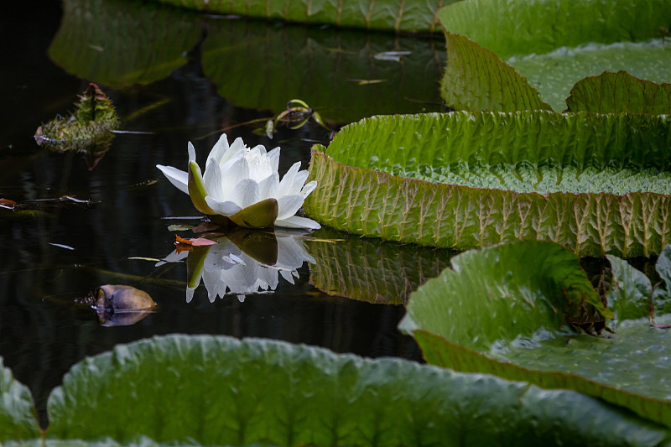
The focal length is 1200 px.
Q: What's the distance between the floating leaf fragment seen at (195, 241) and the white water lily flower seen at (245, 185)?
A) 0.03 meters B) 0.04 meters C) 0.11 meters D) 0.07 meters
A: C
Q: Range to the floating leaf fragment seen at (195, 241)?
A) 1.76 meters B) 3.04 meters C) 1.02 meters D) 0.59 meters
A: A
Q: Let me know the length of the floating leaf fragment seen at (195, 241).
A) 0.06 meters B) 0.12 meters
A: A
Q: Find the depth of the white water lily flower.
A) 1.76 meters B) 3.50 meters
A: A
